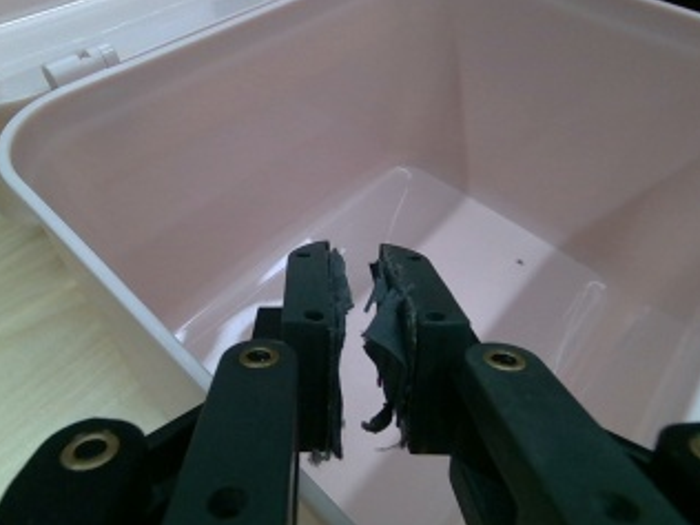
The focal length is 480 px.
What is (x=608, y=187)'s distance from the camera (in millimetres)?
239

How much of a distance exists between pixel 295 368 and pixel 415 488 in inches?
5.73

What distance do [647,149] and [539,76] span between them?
0.057m

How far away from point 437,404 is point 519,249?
0.690ft

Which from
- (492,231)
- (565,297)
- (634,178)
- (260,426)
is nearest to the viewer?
(260,426)

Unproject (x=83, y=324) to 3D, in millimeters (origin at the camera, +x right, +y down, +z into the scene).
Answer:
(-128, 30, 220)

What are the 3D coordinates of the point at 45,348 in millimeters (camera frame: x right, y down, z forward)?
(-140, 40, 211)

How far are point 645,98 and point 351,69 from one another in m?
0.125

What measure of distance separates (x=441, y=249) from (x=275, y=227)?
9.2 centimetres

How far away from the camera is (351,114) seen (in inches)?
9.38

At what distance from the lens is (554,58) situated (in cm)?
22.2

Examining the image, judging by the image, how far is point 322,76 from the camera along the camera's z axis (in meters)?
0.206

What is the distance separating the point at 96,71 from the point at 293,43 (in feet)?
0.252

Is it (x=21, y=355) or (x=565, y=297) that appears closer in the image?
(x=21, y=355)

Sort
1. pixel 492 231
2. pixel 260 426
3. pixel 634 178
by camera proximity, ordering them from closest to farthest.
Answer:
1. pixel 260 426
2. pixel 634 178
3. pixel 492 231

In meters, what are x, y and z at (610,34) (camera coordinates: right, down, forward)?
(0.106, -0.094, 0.204)

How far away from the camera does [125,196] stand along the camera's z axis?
158 mm

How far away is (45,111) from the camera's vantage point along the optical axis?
12.0 centimetres

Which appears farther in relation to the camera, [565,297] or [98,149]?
[565,297]

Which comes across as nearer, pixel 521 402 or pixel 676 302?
pixel 521 402

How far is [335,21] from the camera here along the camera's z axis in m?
0.194

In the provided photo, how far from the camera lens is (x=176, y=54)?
5.70 inches

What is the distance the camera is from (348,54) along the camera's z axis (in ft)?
0.695
